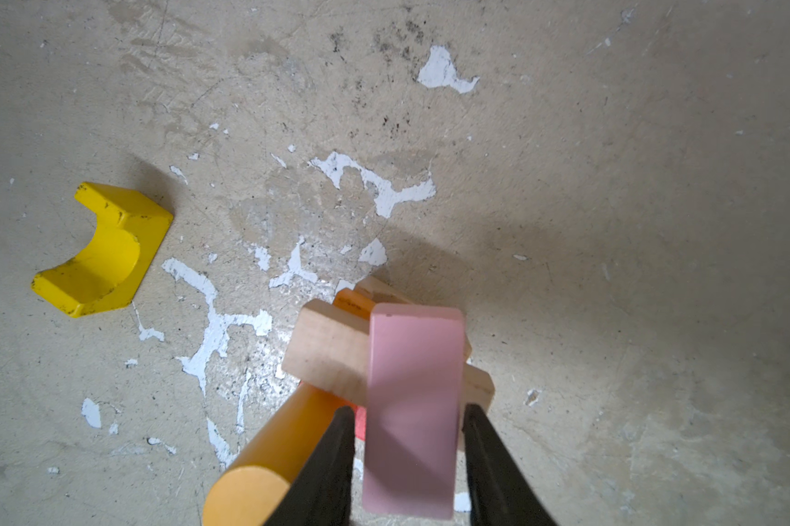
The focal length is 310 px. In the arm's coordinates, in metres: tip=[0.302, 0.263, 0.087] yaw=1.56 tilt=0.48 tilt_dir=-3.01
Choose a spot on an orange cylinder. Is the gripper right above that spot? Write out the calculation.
Orange cylinder: at (252, 486)
Spot straight below the gripper: (403, 426)
Error right in the picture ≈ -0.040 m
Error up in the picture ≈ -0.009 m
Picture right, in the arm's axes = (cos(yaw), sin(yaw)) = (cos(1.56), sin(1.56)) = (0.011, 1.000)
Picture up, in the arm's axes = (-sin(yaw), cos(yaw)) = (-1.000, 0.011)
Move = error right × picture right + error up × picture up = -0.040 × (0.011, 1.000) + (-0.009) × (-1.000, 0.011) = (0.009, -0.040) m
New position = tip + move = (0.302, 0.263) + (0.009, -0.040) = (0.311, 0.223) m
Length of the move = √(0.009² + (-0.040)²) = 0.041 m
Lined up (within 0.02 m)? 0.041 ≥ 0.02, so no
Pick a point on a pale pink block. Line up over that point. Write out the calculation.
Pale pink block: at (417, 335)
Spot straight below the gripper: (403, 426)
Error right in the picture ≈ 0.005 m
Error up in the picture ≈ 0.026 m
Picture right, in the arm's axes = (cos(yaw), sin(yaw)) = (cos(1.56), sin(1.56)) = (0.011, 1.000)
Picture up, in the arm's axes = (-sin(yaw), cos(yaw)) = (-1.000, 0.011)
Move = error right × picture right + error up × picture up = 0.005 × (0.011, 1.000) + 0.026 × (-1.000, 0.011) = (-0.026, 0.005) m
New position = tip + move = (0.302, 0.263) + (-0.026, 0.005) = (0.276, 0.268) m
Length of the move = √((-0.026)² + 0.005²) = 0.026 m
Lined up already (within 0.02 m)? 0.026 ≥ 0.02, so no
